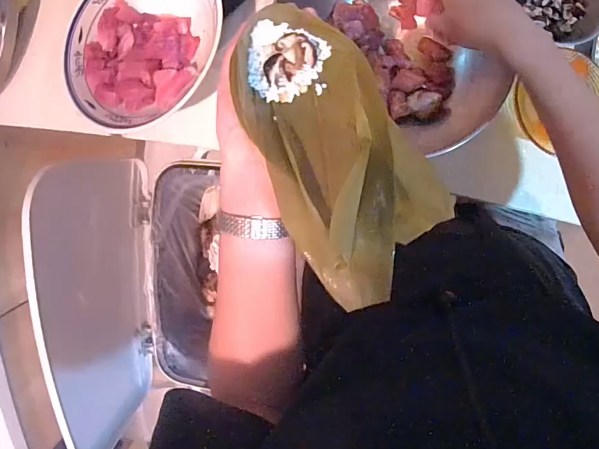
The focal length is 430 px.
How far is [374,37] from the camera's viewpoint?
1.476ft

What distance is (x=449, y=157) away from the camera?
1.640 ft

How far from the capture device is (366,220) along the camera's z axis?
246 mm

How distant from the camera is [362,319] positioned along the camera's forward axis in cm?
30.7

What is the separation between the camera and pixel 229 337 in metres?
0.330

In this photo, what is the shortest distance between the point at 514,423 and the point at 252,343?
208mm

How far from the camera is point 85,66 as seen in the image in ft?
1.428

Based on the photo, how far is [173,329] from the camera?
0.678 m

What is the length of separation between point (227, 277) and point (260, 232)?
4.8 centimetres

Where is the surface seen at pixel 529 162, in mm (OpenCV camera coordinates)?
(274, -79, 460)

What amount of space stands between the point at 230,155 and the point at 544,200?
1.237 feet

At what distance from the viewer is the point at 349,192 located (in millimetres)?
240

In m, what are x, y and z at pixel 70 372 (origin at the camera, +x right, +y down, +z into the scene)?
(-0.389, 0.229, 0.601)

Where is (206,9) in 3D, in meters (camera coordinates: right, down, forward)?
(-0.116, -0.241, 0.437)

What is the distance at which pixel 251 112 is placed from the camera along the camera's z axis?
0.950 feet
